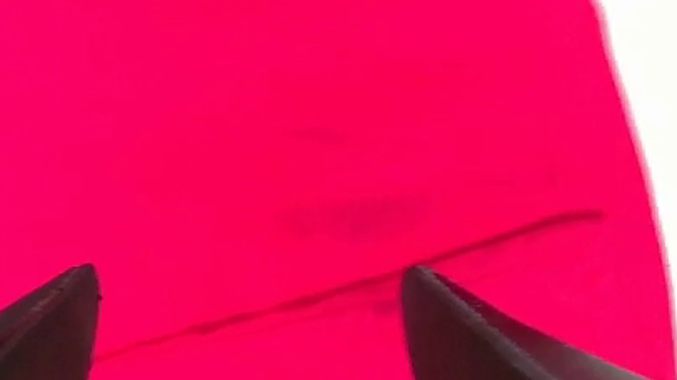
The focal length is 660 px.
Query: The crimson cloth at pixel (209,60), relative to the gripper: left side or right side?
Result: Left, judging by the image.
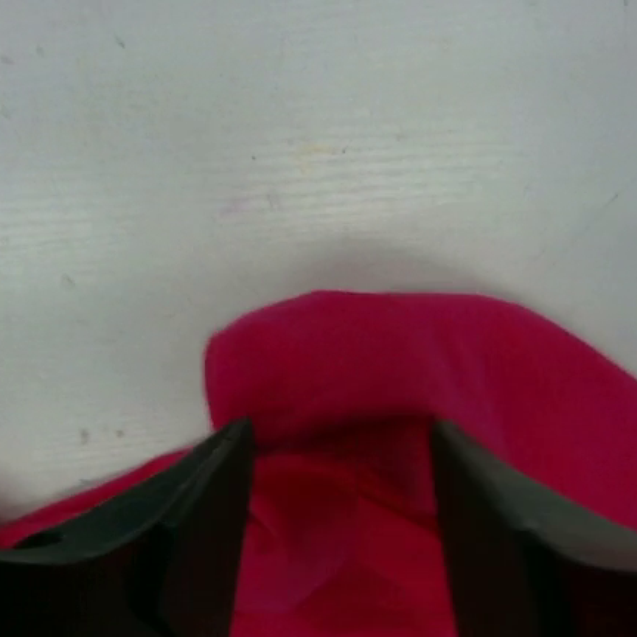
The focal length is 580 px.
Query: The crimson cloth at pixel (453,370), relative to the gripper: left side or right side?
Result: Right, judging by the image.
